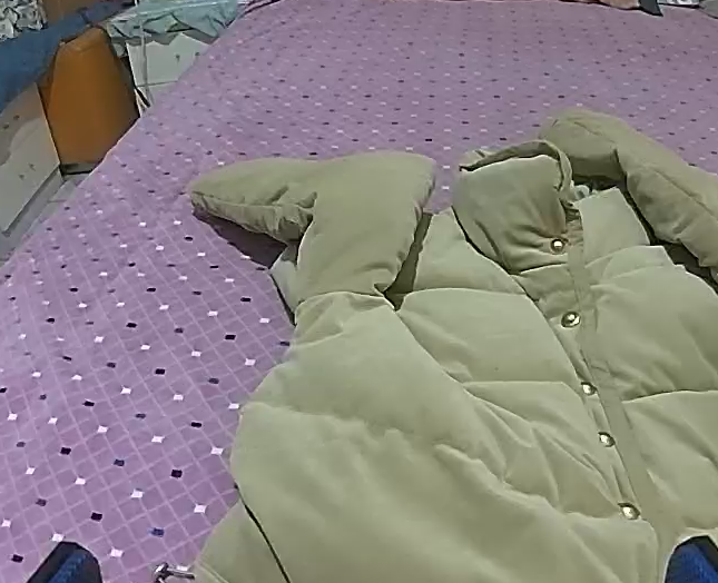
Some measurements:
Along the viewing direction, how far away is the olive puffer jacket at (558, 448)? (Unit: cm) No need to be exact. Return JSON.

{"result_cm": 40}

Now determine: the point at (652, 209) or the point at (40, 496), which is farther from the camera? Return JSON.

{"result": "point at (652, 209)"}

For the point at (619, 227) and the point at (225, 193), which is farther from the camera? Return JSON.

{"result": "point at (225, 193)"}

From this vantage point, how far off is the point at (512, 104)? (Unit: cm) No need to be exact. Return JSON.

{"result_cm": 100}

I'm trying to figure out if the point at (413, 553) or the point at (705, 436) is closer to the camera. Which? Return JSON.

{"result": "point at (413, 553)"}

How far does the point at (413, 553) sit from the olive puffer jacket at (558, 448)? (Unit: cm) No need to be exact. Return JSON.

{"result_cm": 12}

